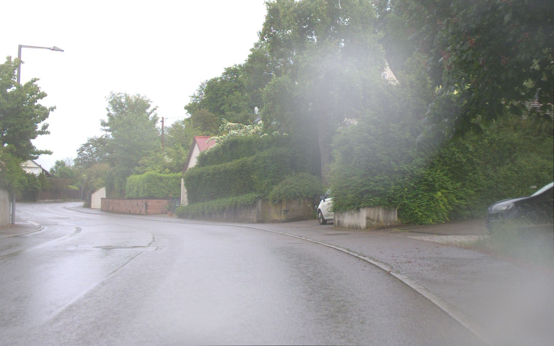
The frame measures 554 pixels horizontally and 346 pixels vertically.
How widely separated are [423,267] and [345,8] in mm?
35382

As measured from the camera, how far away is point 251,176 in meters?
52.6

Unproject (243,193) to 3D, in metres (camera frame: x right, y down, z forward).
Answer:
(-1.72, 1.30, 53.67)

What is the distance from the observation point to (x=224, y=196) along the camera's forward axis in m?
58.4

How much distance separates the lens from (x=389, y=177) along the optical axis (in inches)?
1179

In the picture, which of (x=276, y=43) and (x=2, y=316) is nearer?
(x=2, y=316)

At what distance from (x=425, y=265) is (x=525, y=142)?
18853mm

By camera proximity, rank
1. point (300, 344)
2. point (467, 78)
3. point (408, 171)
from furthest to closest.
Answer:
point (408, 171), point (467, 78), point (300, 344)

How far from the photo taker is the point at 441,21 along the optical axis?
54.2 ft

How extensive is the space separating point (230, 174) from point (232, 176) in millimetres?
127

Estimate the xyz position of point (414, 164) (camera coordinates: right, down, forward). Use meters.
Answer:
(4.25, -0.15, 30.14)

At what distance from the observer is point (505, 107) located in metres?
15.0

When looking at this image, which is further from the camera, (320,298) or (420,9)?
(420,9)

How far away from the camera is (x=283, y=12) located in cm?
4974

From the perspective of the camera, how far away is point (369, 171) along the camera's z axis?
3007cm

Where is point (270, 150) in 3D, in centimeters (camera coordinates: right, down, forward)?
(-22, -92, 4864)

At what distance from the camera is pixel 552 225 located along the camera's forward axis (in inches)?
631

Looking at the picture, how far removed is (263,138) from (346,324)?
147 feet

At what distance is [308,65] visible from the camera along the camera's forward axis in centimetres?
4615

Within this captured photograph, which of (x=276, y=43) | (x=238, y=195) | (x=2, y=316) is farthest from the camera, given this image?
(x=238, y=195)

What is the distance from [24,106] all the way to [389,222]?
15.4 metres

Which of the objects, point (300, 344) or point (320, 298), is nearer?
point (300, 344)

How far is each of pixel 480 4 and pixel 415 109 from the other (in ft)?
53.0
